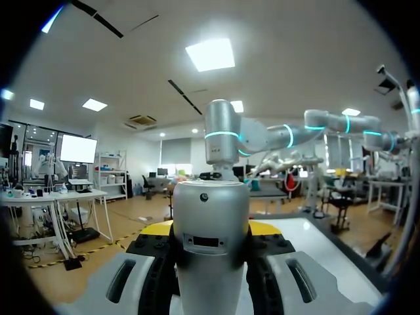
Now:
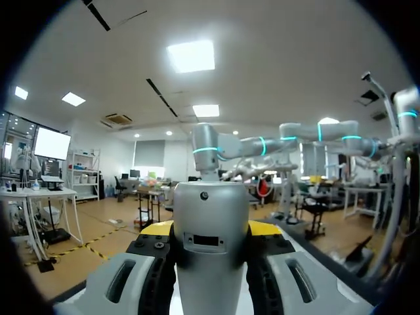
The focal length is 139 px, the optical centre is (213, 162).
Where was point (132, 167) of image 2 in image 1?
[160, 165]
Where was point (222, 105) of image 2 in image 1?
[245, 101]
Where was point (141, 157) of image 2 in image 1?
[168, 155]
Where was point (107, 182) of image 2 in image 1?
[135, 181]
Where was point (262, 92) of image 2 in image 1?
[284, 86]
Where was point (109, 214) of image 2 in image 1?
[138, 212]
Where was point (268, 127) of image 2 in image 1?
[292, 120]
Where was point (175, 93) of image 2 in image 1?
[198, 91]
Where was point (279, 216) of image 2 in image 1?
[306, 210]
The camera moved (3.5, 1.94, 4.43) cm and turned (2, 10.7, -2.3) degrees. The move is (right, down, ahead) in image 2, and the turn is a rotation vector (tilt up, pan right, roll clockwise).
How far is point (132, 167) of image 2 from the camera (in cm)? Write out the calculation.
In image 1: (160, 165)
Lens distortion: too large to triangulate
Depth: about 503.1 cm
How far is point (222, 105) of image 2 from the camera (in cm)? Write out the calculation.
In image 1: (245, 101)
Lens distortion: too large to triangulate
Depth: about 308.8 cm
